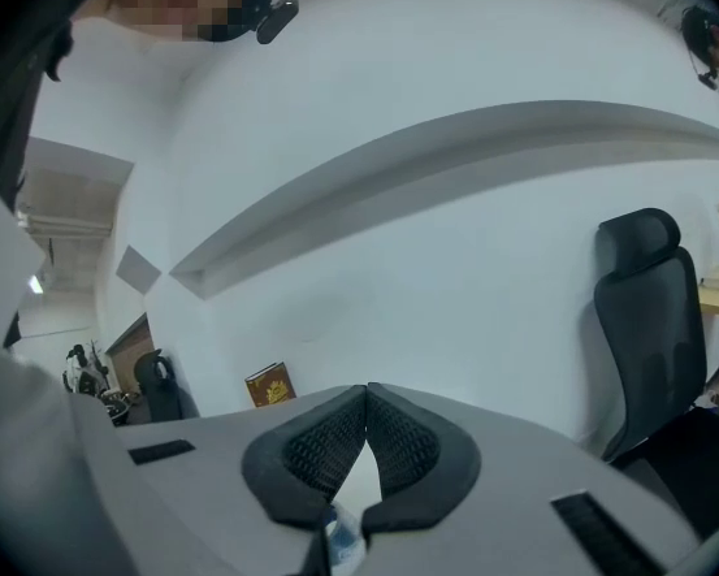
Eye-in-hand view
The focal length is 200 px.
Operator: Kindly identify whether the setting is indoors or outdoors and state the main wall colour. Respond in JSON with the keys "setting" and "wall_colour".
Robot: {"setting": "indoors", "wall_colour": "white"}
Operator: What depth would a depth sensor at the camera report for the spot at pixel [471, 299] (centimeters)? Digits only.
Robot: 48.9
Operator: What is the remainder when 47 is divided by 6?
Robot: Five
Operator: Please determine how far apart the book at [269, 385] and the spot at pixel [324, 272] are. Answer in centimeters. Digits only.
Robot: 43.8
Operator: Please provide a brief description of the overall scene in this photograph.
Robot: The photograph shows a wide, distorted view of a white-walled indoor space, with the dark, textured jaws of a gripper in the foreground. A black high-backed chair stands on the right, and a brown book-like object with yellow decoration is visible near the wall. On the left, the view extends into a farther area containing another dark chair and assorted equipment.
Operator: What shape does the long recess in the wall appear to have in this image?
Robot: A curved arch
